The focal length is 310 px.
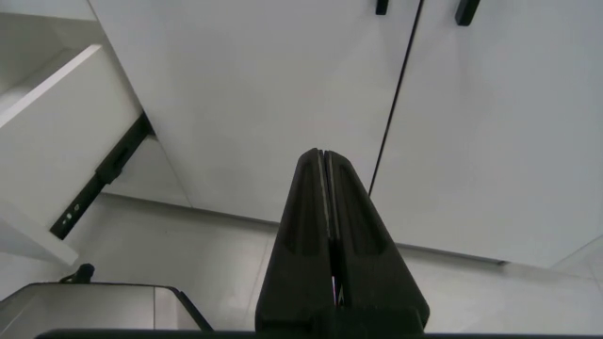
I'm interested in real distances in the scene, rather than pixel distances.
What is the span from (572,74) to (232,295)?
2.340 ft

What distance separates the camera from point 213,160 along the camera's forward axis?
1.979 ft

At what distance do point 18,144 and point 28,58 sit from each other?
399 millimetres

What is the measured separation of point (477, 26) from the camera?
33.6cm

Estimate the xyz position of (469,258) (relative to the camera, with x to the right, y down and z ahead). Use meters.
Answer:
(0.428, 0.229, 0.775)

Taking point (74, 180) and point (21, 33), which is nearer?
point (74, 180)

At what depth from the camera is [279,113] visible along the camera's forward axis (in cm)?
47.2

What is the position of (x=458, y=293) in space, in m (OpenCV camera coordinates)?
(0.375, 0.298, 0.728)

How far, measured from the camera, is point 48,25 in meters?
0.651

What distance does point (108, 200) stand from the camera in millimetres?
857

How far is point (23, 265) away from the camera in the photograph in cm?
74.0

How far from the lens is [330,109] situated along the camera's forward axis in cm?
44.9

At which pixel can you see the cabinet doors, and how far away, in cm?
[490,122], 42.8 cm

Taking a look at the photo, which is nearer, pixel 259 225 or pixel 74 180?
pixel 74 180

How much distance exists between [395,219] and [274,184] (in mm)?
268

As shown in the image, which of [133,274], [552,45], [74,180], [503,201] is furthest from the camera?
[133,274]

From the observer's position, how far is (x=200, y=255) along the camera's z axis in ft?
2.508

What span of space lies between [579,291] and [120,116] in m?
1.037
